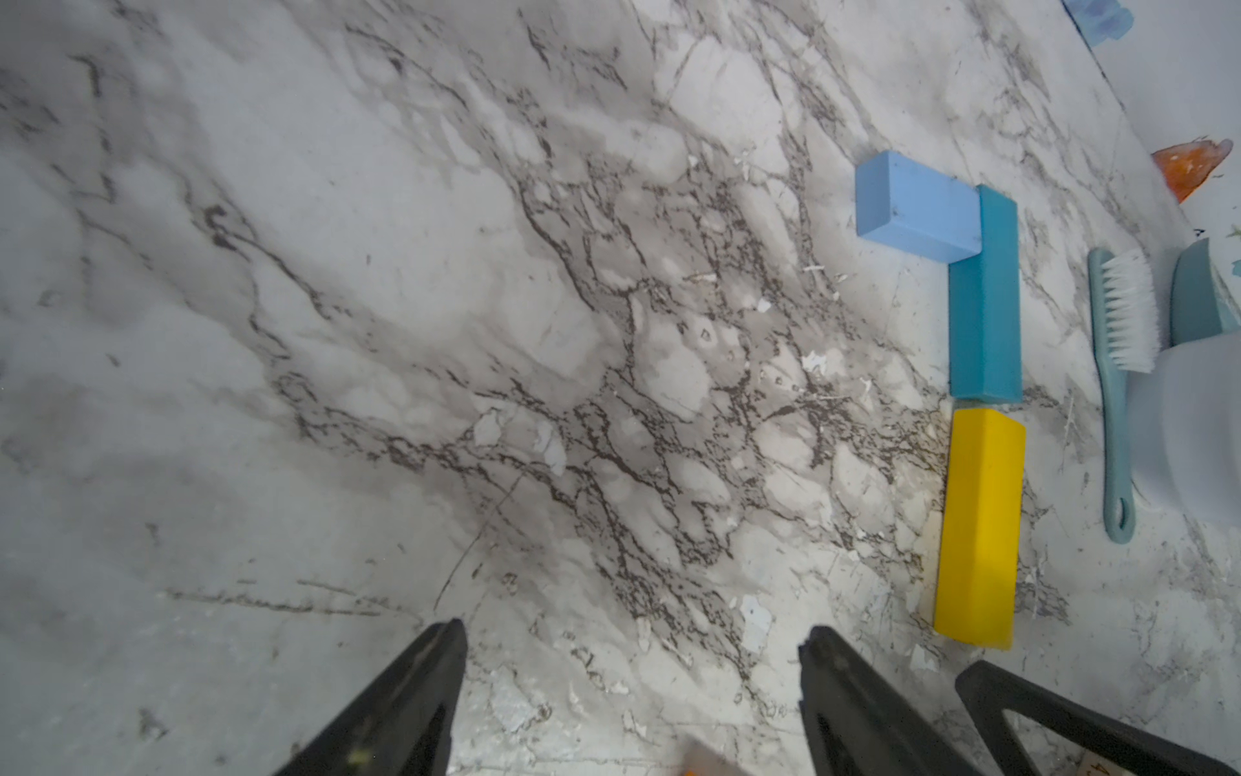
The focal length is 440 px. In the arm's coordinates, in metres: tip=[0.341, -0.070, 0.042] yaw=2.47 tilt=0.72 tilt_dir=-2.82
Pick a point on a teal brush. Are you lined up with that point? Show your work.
Teal brush: at (1119, 390)
Where the gripper would land if lowered vertically: (579, 598)
Gap right in the image ≈ 0.331 m
Gap up in the image ≈ 0.071 m
Image right, in the arm's axes = (cos(yaw), sin(yaw)) = (cos(2.47), sin(2.47)) = (-0.783, 0.622)
Image up, in the arm's axes = (-sin(yaw), cos(yaw)) = (-0.622, -0.783)
Move = gap right × image right + gap up × image up = 0.331 × (-0.783, 0.622) + 0.071 × (-0.622, -0.783) = (-0.303, 0.150) m
New position = tip + move = (0.341, -0.070) + (-0.303, 0.150) = (0.038, 0.080) m
Distance to move = √((-0.303)² + 0.150²) = 0.338 m
Lined up (within 0.02 m)? 0.338 ≥ 0.02, so no
